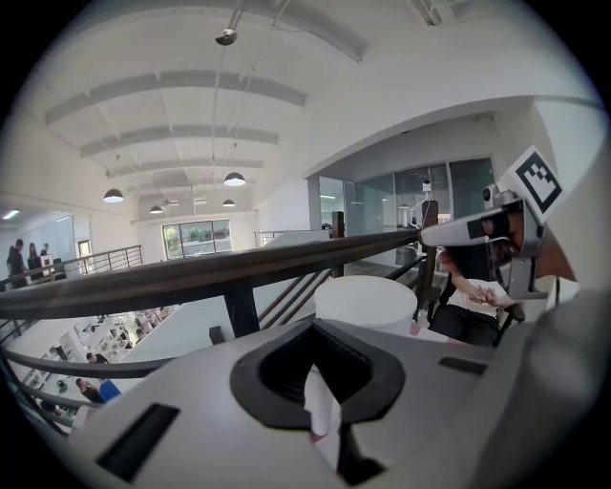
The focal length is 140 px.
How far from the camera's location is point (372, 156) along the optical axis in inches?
125.18

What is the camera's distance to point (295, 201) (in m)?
3.627

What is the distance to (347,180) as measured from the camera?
3780mm

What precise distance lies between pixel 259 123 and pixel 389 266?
5.045 meters

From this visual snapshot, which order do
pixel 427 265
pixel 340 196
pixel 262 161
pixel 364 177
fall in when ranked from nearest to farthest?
1. pixel 427 265
2. pixel 364 177
3. pixel 340 196
4. pixel 262 161

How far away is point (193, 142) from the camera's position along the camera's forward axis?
2.796 meters

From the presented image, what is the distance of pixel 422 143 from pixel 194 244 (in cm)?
787.6

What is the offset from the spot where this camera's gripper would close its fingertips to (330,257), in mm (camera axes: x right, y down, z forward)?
(52, -24, 264)

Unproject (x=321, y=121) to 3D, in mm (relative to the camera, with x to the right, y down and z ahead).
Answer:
(235, -2205, 2066)

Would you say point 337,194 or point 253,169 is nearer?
point 337,194

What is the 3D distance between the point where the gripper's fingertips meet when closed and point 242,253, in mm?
208

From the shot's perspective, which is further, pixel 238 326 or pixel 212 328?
pixel 212 328

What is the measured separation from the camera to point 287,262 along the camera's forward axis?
0.310m

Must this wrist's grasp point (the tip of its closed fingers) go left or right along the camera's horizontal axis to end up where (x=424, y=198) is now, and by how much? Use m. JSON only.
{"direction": "right", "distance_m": 2.545}

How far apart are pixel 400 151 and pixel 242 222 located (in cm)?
601.3

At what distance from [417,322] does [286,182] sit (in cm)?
403.9

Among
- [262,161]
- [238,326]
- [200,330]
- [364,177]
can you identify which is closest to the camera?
[238,326]

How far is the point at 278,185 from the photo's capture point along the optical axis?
158.37 inches

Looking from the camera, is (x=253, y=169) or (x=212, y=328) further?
(x=253, y=169)

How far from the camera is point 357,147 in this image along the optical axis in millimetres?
1751

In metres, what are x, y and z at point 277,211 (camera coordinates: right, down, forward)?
(-1.009, -1.147, 4.608)

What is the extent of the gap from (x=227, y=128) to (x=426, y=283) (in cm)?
489.1

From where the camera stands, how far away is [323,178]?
372.0cm

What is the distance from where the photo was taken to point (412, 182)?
8.907 feet

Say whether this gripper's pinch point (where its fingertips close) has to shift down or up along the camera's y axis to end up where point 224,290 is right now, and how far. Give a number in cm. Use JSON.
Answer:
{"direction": "down", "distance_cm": 3.2}

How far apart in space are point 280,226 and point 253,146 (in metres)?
2.664

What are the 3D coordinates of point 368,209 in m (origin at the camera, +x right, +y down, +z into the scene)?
(1.769, -1.063, 3.912)
